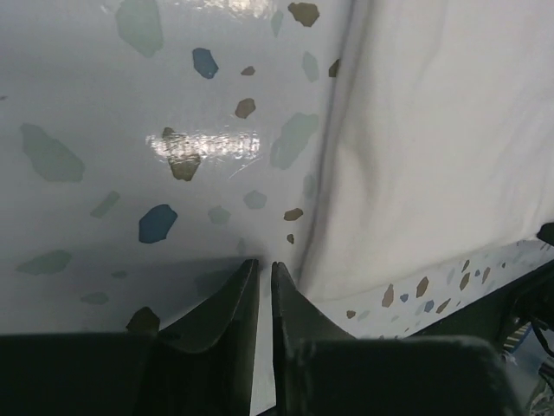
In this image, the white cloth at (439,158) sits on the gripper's right.
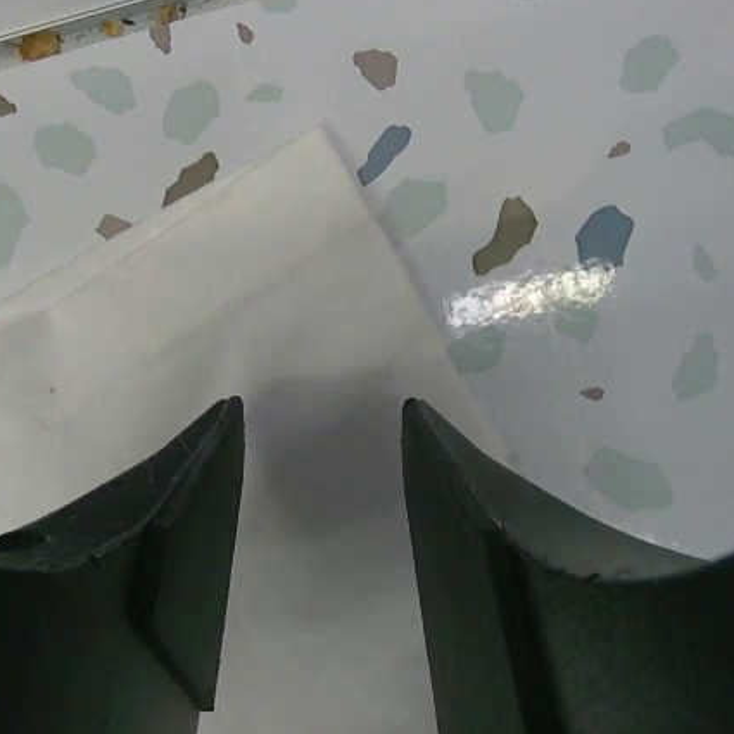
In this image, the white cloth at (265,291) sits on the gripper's left.
